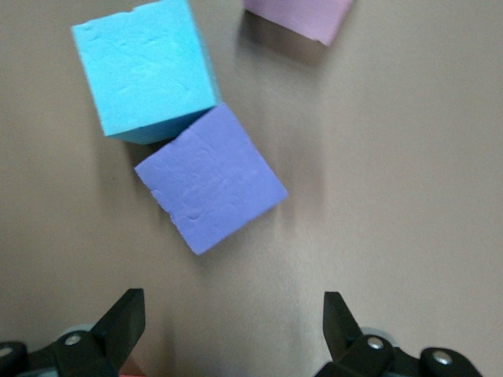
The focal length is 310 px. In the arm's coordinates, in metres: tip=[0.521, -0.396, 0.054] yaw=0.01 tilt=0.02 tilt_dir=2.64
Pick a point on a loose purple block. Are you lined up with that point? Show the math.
Loose purple block: pixel (211, 179)
Spot straight below the gripper: (241, 269)
Offset right in the picture ≈ -0.010 m
Offset up in the picture ≈ 0.069 m
Picture right, in the arm's axes = (cos(yaw), sin(yaw)) = (cos(0.01), sin(0.01)) = (1.000, 0.010)
Picture up, in the arm's axes = (-sin(yaw), cos(yaw)) = (-0.010, 1.000)
Move = offset right * picture right + offset up * picture up = -0.010 * (1.000, 0.010) + 0.069 * (-0.010, 1.000) = (-0.011, 0.069) m
Goal = tip + move = (0.521, -0.396) + (-0.011, 0.069) = (0.510, -0.327) m
Length of the move = sqrt((-0.011)^2 + 0.069^2) = 0.070 m
Lined up (within 0.02 m)? 0.070 >= 0.02, so no
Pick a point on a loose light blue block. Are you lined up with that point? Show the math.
Loose light blue block: pixel (145, 71)
Spot straight below the gripper: (241, 269)
Offset right in the picture ≈ -0.043 m
Offset up in the picture ≈ 0.125 m
Picture right, in the arm's axes = (cos(yaw), sin(yaw)) = (cos(0.01), sin(0.01)) = (1.000, 0.010)
Picture up, in the arm's axes = (-sin(yaw), cos(yaw)) = (-0.010, 1.000)
Move = offset right * picture right + offset up * picture up = -0.043 * (1.000, 0.010) + 0.125 * (-0.010, 1.000) = (-0.044, 0.125) m
Goal = tip + move = (0.521, -0.396) + (-0.044, 0.125) = (0.477, -0.271) m
Length of the move = sqrt((-0.044)^2 + 0.125^2) = 0.133 m
Lined up (within 0.02 m)? 0.133 >= 0.02, so no
